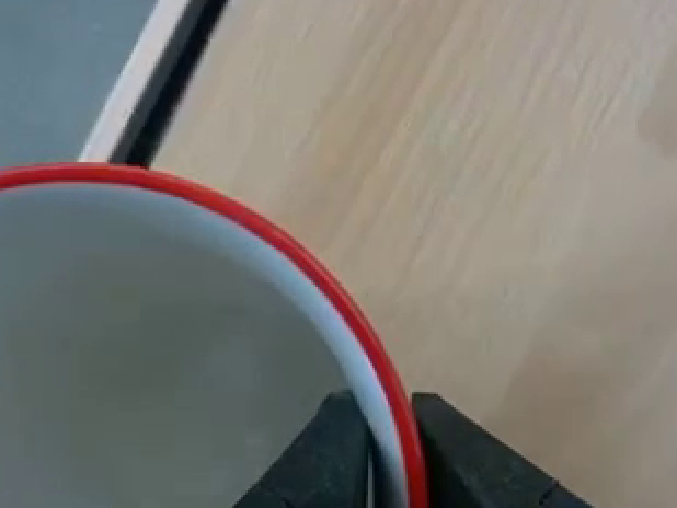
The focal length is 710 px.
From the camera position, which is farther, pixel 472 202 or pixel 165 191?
pixel 472 202

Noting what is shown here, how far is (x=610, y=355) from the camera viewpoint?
8.05 inches

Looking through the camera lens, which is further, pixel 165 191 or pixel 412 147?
pixel 412 147

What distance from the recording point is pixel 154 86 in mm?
248

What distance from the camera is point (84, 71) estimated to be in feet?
3.863

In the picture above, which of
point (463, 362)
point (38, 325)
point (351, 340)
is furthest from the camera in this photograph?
point (463, 362)

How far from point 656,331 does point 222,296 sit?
0.434 feet

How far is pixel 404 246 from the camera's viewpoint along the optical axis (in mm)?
219

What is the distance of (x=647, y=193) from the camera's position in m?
0.207

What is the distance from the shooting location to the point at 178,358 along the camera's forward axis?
14.1 centimetres

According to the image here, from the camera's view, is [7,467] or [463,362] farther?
[463,362]

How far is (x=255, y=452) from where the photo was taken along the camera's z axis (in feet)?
0.478

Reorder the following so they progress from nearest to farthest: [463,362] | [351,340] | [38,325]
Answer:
[351,340], [38,325], [463,362]

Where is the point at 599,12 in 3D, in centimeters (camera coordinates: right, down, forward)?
(7.6, -7.0, 21.3)

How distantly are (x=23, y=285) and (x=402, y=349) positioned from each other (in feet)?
0.401

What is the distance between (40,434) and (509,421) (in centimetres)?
13.1

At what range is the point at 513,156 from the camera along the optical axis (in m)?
0.215

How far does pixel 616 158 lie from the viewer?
210mm

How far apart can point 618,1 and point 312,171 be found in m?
0.102

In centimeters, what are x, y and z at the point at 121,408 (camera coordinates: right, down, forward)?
(-4.4, 3.2, 14.2)

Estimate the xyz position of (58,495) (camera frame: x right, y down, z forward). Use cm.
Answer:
(-5.7, 4.9, 13.9)

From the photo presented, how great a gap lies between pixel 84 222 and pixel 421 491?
6.6cm
